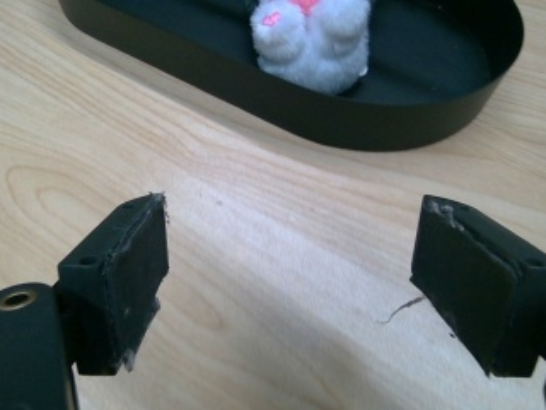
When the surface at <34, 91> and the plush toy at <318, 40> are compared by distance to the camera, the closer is the plush toy at <318, 40>.
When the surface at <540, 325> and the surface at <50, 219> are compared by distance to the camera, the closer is the surface at <540, 325>.
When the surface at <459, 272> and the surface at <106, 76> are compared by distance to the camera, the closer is the surface at <459, 272>.
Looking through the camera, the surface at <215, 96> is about 19.7 centimeters away.
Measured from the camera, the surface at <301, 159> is 17.6 centimeters away.
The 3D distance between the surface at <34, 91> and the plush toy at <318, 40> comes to 15.4 centimeters.
